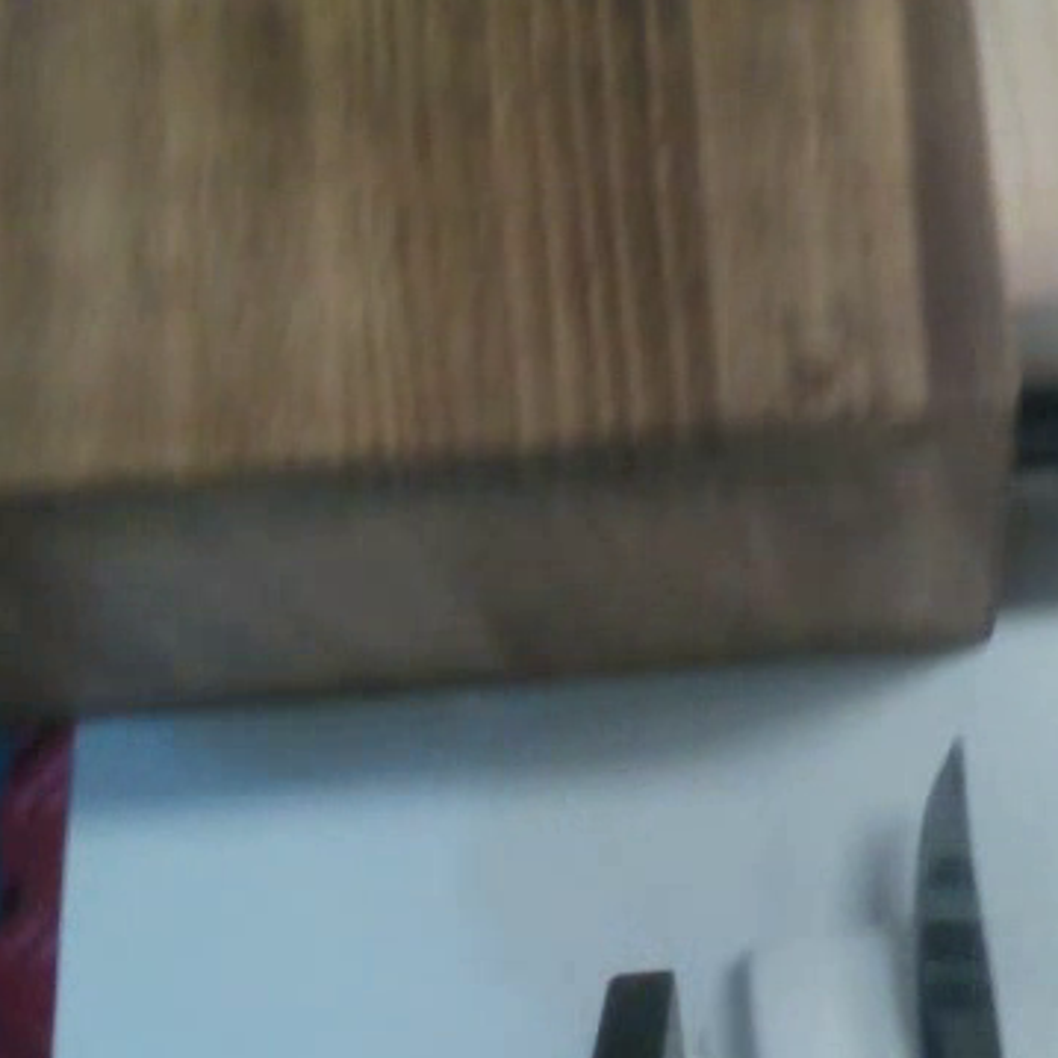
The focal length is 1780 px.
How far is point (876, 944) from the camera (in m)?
0.380
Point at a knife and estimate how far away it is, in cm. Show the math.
Position in the image: (956, 1027)
Endpoints: (918, 1034), (997, 1024)
Apparent size = √((997 - 918)² + (1034 - 1024)²) = 80 px
Actual size ≈ 1.6 cm
Distance from the camera = focal length · actual size / apparent size = 1780 · 1.6 / 80 = 35.6 cm
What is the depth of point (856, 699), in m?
0.414
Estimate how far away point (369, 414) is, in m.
0.292
